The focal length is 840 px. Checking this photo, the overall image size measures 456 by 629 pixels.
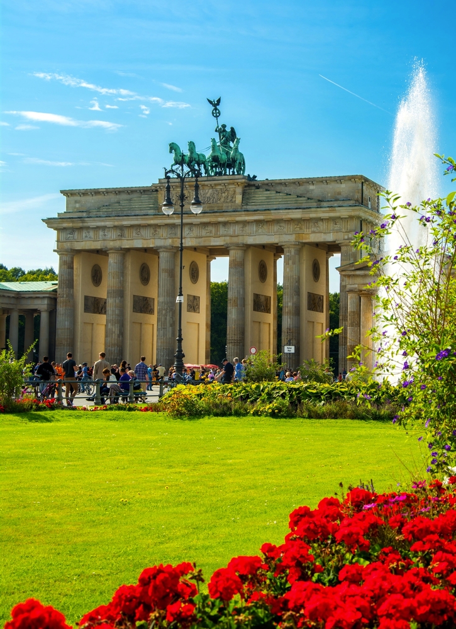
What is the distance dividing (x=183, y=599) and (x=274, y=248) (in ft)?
234

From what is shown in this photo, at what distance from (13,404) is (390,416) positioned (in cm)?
1283

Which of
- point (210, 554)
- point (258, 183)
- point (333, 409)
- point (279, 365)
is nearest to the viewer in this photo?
point (210, 554)

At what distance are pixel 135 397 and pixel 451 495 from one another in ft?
83.8

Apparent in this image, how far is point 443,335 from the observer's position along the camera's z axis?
9.85 m

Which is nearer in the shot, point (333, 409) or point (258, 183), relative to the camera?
point (333, 409)

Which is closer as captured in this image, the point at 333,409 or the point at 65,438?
the point at 65,438

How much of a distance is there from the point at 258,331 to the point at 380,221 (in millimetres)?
14341

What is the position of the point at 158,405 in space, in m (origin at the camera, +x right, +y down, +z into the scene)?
(-2.52, 3.31, 30.72)

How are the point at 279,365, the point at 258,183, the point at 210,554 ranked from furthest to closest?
the point at 258,183
the point at 279,365
the point at 210,554

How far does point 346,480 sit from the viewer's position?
14.7 meters

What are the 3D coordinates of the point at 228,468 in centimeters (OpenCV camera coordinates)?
(1, 300, 1639)

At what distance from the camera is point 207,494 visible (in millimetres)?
13648

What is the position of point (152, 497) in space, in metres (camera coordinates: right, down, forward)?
(-1.20, 2.91, 13.47)

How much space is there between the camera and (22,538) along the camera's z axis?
10.7 meters

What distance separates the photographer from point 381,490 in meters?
13.2

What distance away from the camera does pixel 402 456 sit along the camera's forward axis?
1814 centimetres

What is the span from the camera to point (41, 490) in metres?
13.9

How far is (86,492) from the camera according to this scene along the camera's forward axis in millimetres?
13812

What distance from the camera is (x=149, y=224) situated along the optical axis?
7550 centimetres

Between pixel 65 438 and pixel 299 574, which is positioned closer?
pixel 299 574

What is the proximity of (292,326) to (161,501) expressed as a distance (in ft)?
188

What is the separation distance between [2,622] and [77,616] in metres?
0.66
